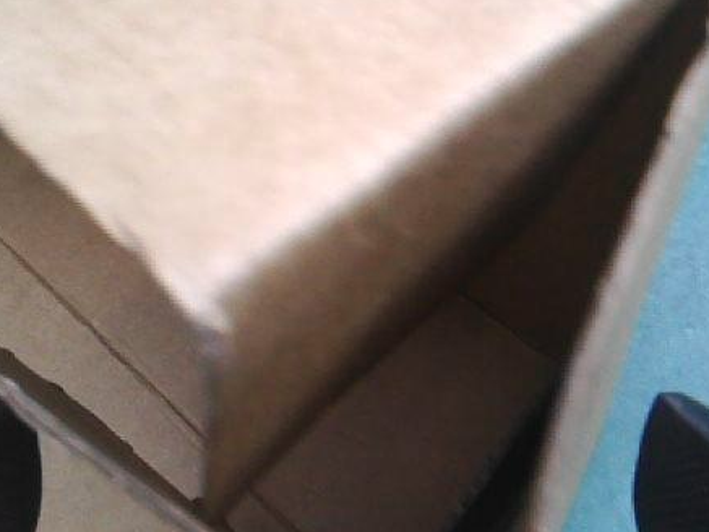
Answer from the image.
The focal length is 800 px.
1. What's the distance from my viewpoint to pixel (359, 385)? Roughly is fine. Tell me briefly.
I'd estimate 27 cm.
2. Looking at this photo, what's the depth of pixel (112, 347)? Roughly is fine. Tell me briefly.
Maybe 29 cm.
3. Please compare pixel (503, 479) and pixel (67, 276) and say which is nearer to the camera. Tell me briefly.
pixel (503, 479)
